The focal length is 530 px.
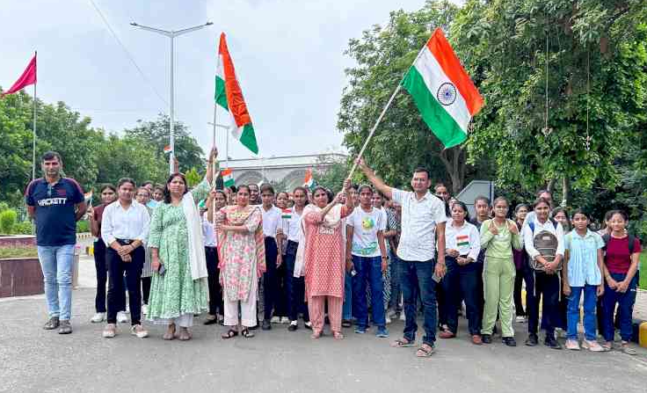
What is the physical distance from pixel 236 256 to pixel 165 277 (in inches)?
33.4

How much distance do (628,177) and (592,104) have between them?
14082mm

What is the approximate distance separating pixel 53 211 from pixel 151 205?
1803 millimetres

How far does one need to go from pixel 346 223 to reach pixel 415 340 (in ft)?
5.37

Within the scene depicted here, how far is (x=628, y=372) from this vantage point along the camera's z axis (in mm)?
5278

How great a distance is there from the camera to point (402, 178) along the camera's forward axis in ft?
69.7

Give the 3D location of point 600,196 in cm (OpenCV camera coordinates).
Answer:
(1266, 0, 2393)

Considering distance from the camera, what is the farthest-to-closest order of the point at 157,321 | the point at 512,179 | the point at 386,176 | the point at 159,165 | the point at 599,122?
the point at 159,165
the point at 386,176
the point at 512,179
the point at 599,122
the point at 157,321

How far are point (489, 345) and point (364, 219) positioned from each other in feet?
6.96

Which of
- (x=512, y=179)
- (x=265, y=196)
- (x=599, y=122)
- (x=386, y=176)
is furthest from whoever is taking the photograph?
(x=386, y=176)

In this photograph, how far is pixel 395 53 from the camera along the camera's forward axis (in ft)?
66.9

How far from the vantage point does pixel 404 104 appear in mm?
18501

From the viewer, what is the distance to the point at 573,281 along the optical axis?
6238 mm

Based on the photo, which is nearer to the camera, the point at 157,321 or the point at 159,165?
the point at 157,321

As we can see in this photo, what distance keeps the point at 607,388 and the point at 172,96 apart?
69.1 feet

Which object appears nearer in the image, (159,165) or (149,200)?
(149,200)

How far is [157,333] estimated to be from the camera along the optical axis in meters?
6.24

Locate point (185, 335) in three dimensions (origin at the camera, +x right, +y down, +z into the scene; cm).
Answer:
(-157, 157, 596)

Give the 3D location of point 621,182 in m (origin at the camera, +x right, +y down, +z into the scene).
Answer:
(12.27, -0.58, 21.54)

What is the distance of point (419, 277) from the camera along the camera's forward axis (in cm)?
568

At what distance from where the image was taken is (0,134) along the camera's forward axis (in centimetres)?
2505

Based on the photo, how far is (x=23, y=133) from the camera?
2684cm

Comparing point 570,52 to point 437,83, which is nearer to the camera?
point 437,83
